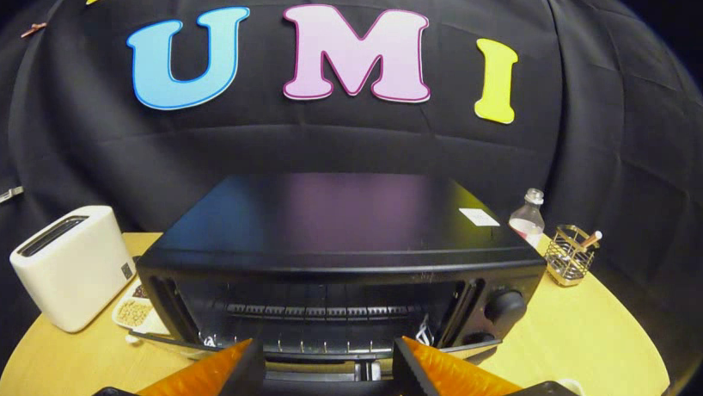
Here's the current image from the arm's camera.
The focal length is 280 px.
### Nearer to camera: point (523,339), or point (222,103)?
point (523,339)

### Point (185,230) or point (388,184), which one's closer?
point (185,230)

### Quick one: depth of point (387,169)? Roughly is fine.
70 cm

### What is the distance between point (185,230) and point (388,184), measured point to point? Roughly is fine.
22 cm

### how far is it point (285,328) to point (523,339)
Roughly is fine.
33 cm

